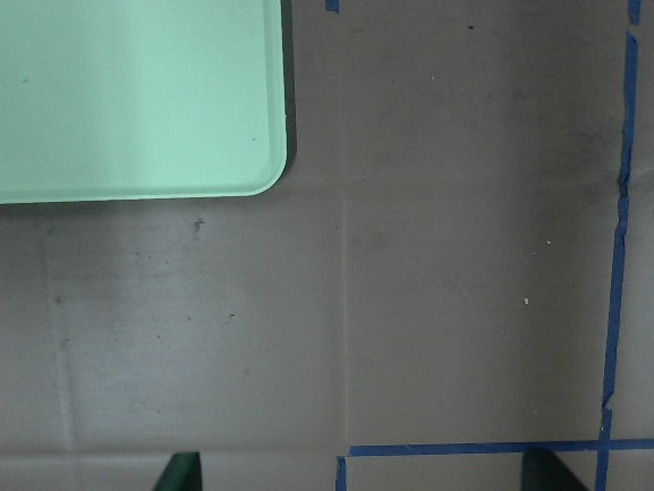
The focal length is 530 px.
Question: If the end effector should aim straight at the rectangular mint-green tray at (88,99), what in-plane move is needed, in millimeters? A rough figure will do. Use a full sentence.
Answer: Centering the claw on the rectangular mint-green tray at (88,99) means moving it 198 millimeters left and 169 millimeters up.

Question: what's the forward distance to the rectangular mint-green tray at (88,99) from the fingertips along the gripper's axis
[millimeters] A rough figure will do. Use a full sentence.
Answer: The along-axis distance from the fingertips to the rectangular mint-green tray at (88,99) works out to 274 millimeters.

